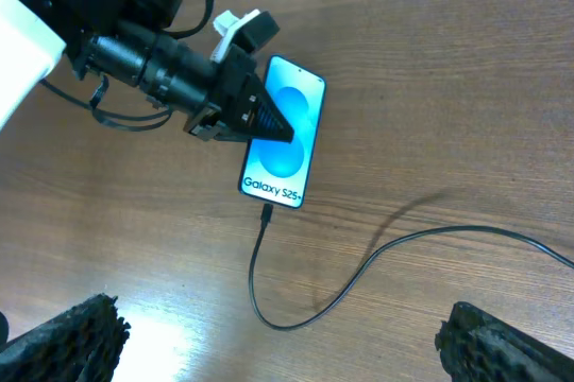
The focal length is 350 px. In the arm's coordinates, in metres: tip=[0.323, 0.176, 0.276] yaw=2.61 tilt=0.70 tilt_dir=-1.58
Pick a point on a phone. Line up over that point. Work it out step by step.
Phone: pixel (274, 173)
Going straight down, the gripper lands at: (394, 267)
Gap right in the picture ≈ -0.116 m
Gap up in the picture ≈ 0.098 m
Picture right, in the arm's axes = (cos(yaw), sin(yaw)) = (cos(2.61), sin(2.61)) = (-0.862, 0.507)
Picture up, in the arm's axes = (-sin(yaw), cos(yaw)) = (-0.507, -0.862)
Move = gap right × picture right + gap up × picture up = -0.116 × (-0.862, 0.507) + 0.098 × (-0.507, -0.862) = (0.050, -0.143) m
Target = tip + move = (0.323, 0.176) + (0.050, -0.143) = (0.373, 0.033) m
Distance to move = √(0.050² + (-0.143)²) = 0.151 m
Already lined up (within 0.02 m)? 0.151 ≥ 0.02, so no
